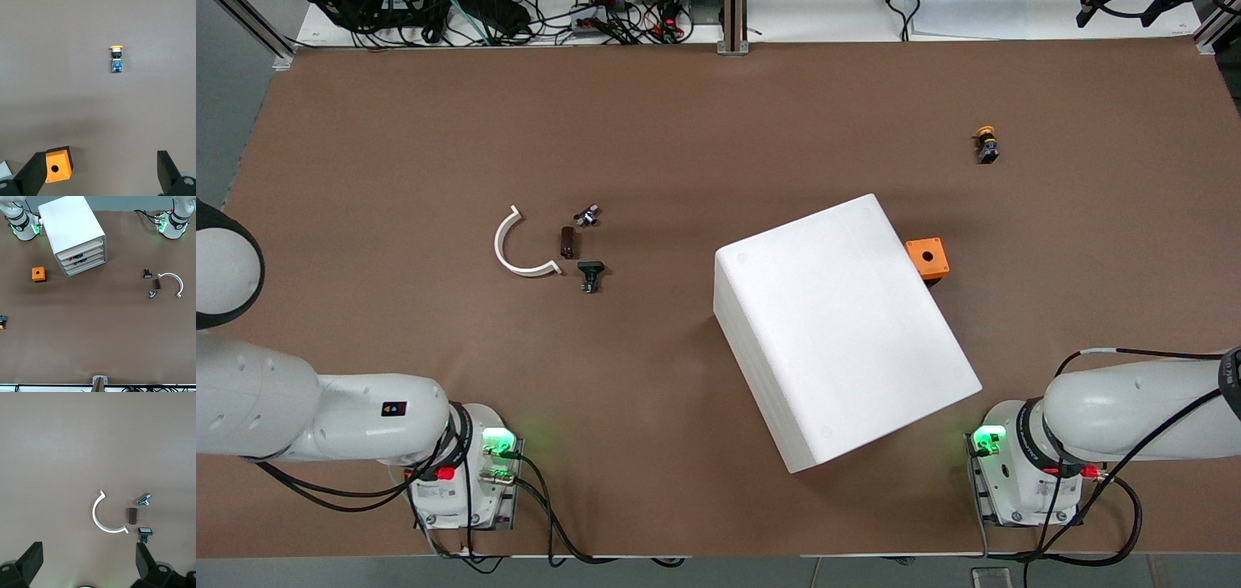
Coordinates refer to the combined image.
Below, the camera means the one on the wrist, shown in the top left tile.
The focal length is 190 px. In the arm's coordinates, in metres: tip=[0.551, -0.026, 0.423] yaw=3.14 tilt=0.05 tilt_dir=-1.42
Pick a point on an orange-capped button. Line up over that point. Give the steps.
Orange-capped button: pixel (116, 59)
Spot straight below the gripper: (110, 96)
Error right in the image: about 0.018 m
Error up in the image: about 0.113 m
Image right, in the arm's axes = (cos(yaw), sin(yaw)) = (cos(3.14), sin(3.14)) = (-1.000, 0.002)
Image up, in the arm's axes = (-sin(yaw), cos(yaw)) = (-0.002, -1.000)
Move = error right * image right + error up * image up = 0.018 * (-1.000, 0.002) + 0.113 * (-0.002, -1.000) = (-0.018, -0.113) m
Target = tip + move = (0.551, -0.026) + (-0.018, -0.113) = (0.533, -0.139) m
Length of the move = sqrt((-0.018)^2 + (-0.113)^2) = 0.114 m
Lined up before moving (within 0.02 m)? 0.114 >= 0.02, so no
